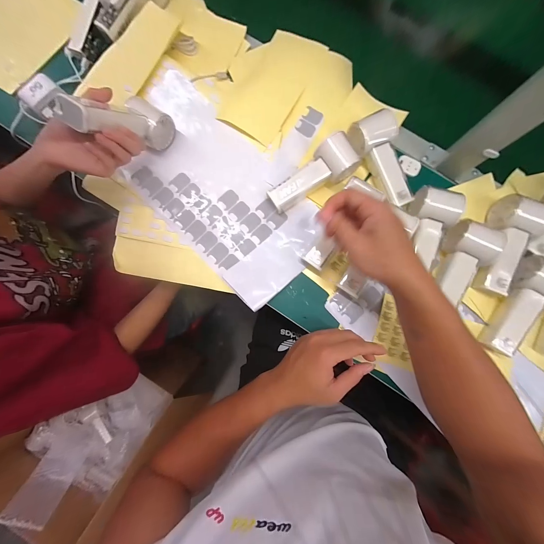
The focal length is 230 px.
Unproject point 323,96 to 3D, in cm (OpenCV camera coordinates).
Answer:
(9.0, -30.8, 40.3)

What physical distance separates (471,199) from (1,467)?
1.428 m

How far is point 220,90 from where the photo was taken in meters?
0.398

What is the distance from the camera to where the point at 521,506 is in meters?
0.209

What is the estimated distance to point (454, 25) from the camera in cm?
74.9

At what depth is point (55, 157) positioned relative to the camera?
306 mm

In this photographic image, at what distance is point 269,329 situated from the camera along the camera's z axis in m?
0.532

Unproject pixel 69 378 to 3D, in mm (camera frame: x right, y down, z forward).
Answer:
(-230, 121, 262)

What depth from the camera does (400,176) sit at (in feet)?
1.185

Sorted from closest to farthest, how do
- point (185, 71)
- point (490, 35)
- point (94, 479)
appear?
point (185, 71) < point (490, 35) < point (94, 479)

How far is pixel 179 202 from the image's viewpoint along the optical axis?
1.257 feet

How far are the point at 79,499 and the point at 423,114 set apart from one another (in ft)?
6.177

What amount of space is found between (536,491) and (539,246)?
0.325 metres

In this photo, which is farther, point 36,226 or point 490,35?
point 490,35

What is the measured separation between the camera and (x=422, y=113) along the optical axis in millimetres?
978

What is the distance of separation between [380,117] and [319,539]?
0.505 meters

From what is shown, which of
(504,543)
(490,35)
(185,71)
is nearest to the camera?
(504,543)

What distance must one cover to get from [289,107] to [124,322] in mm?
477

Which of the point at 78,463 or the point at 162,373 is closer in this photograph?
the point at 162,373

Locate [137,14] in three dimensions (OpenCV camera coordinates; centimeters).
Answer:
(-23.6, -45.1, 40.3)

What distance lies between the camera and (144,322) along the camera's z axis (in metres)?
0.419

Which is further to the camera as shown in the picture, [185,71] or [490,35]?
[490,35]

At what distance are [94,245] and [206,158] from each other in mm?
301
